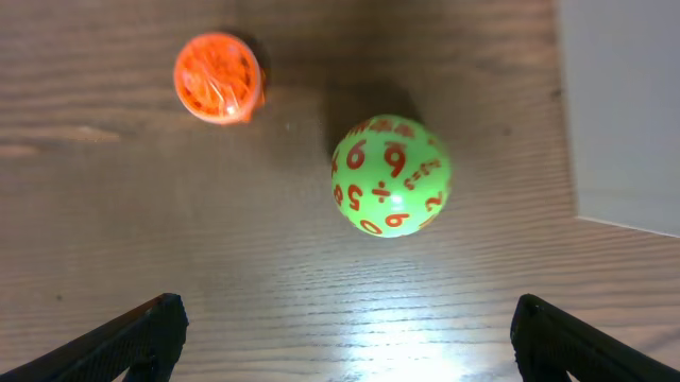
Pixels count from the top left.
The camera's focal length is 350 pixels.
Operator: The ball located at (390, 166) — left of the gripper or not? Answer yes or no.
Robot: No.
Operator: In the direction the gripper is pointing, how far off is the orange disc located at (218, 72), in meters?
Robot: 0.142 m more.
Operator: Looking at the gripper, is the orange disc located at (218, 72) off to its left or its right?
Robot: Going by the photo, left.
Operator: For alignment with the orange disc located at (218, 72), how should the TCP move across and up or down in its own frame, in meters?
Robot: You'd move 0.073 m to the left and 0.046 m up.
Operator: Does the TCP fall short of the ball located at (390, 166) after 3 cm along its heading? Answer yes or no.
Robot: Yes.
